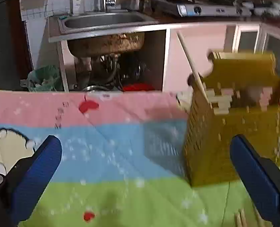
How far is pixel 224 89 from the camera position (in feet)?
0.85

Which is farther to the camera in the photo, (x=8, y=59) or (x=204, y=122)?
(x=8, y=59)

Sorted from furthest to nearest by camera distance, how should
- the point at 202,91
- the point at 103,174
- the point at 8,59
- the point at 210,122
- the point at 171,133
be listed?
the point at 8,59
the point at 171,133
the point at 103,174
the point at 202,91
the point at 210,122

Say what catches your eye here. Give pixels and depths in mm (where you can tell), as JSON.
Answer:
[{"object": "cartoon-print cloth", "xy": [64, 134], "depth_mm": 333}, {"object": "yellow perforated utensil holder", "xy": [240, 114], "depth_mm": 194}, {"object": "sink counter", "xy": [104, 22]}]

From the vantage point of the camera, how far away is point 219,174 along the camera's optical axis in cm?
25.2

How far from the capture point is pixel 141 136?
336mm

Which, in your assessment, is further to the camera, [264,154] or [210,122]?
[264,154]

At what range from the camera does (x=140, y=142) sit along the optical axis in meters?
0.33

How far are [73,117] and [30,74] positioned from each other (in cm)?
114.1

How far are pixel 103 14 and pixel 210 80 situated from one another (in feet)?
3.75

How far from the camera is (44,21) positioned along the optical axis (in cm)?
121.5

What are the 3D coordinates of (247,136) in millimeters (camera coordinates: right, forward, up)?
(123, 215, -31)

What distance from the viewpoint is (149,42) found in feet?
3.98

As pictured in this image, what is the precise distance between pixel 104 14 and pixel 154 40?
0.36 metres

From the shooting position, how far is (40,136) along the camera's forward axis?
1.065 ft

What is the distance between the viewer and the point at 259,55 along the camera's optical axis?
243 millimetres

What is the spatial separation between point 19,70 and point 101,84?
2.164 ft

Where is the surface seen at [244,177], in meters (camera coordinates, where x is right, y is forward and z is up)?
(0.053, 0.094, -0.035)
